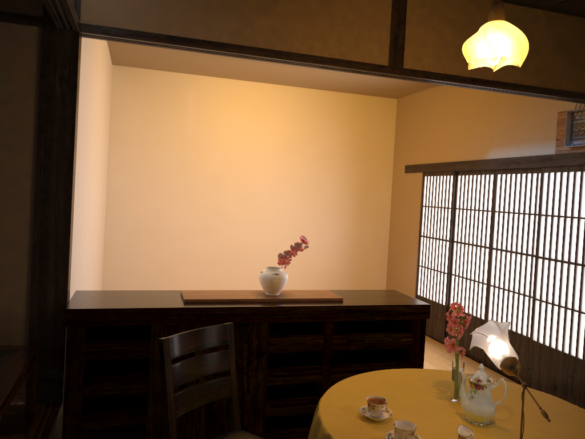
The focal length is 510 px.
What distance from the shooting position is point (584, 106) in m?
4.11

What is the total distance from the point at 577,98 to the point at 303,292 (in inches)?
96.1

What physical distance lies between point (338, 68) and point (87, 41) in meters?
1.70

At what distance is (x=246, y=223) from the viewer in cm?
663

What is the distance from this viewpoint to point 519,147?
483cm

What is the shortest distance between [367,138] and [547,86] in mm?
3547

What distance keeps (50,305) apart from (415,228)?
4814 mm

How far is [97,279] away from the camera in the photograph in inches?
214

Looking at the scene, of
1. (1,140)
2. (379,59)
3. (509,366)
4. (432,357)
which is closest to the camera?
(509,366)

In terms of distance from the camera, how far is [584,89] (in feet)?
12.2

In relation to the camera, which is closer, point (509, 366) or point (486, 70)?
point (509, 366)

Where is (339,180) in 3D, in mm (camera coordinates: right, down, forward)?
(642, -330, 6983)

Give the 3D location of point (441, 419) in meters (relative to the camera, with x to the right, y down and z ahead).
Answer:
(0.65, 0.93, 2.21)

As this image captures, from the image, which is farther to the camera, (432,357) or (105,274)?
(105,274)

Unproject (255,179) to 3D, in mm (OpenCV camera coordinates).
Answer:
(-491, -336, 6641)

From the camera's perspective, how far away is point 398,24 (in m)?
3.26

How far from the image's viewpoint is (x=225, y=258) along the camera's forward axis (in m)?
6.57

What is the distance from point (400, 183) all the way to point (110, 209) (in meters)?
3.81

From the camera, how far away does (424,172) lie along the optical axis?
6420mm

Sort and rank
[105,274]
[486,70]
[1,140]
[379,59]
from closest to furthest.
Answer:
[1,140] < [379,59] < [486,70] < [105,274]

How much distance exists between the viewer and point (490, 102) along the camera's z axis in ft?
17.2

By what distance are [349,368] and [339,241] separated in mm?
3907

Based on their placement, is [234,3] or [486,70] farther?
[486,70]
